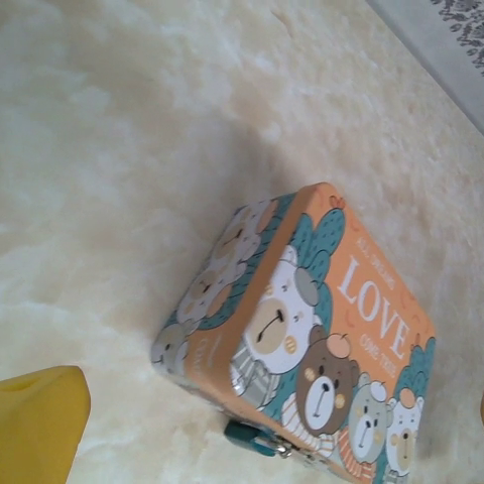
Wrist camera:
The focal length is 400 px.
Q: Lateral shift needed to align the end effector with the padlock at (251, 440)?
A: 1.9 cm to the left.
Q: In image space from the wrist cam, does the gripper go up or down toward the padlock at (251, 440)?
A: Needs to go down.
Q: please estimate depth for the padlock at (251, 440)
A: I'd estimate 23.2 cm.
